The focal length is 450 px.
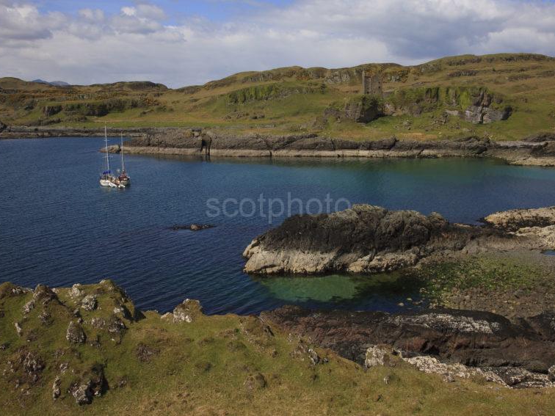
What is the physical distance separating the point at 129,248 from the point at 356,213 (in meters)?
28.3

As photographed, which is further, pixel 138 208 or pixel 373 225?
pixel 138 208

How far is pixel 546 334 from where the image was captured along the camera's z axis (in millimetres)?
31905

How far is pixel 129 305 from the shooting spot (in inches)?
1092

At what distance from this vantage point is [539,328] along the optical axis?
32593mm

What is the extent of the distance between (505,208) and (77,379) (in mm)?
72973

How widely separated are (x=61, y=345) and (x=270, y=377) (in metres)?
11.0

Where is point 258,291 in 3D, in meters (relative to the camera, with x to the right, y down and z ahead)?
(-1.96, 8.44, 45.22)

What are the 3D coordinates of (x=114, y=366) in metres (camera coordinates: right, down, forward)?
(-8.39, 8.19, 23.18)

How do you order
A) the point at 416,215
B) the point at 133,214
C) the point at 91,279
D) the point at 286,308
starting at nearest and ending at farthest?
the point at 286,308 < the point at 91,279 < the point at 416,215 < the point at 133,214

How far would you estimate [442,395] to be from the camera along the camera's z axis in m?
22.8

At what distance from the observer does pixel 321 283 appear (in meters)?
46.9

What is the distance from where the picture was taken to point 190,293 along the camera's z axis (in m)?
43.9

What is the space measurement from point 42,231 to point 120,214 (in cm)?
1331

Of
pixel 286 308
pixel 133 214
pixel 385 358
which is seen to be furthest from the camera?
pixel 133 214

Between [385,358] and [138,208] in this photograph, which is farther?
[138,208]

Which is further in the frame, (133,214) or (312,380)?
(133,214)

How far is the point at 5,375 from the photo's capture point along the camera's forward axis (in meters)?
21.8

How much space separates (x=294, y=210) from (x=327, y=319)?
40.6 meters

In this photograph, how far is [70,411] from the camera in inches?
822

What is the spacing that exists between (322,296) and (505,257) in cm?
2331

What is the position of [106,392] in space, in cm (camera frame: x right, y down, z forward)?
(-834, 901, 2195)

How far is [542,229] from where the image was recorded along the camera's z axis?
5882 centimetres
